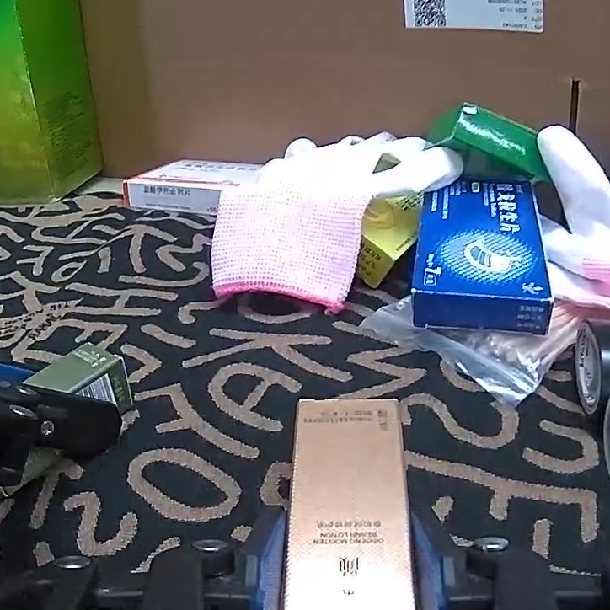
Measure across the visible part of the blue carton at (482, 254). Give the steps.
Actual span ≈ 5.4 cm
Edge pixels: (417, 250), (544, 258)
Span in pixels = √((544 - 417)² + (258 - 250)²) = 127 px
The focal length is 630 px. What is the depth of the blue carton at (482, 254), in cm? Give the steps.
Distance = focal length · actual span / span in pixels = 630 · 5.4 / 127 = 26.8 cm
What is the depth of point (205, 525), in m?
0.182
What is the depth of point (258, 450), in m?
0.208
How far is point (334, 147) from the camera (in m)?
0.325
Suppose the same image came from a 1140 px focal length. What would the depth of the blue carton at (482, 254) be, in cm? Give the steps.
Distance = focal length · actual span / span in pixels = 1140 · 5.4 / 127 = 48.5 cm
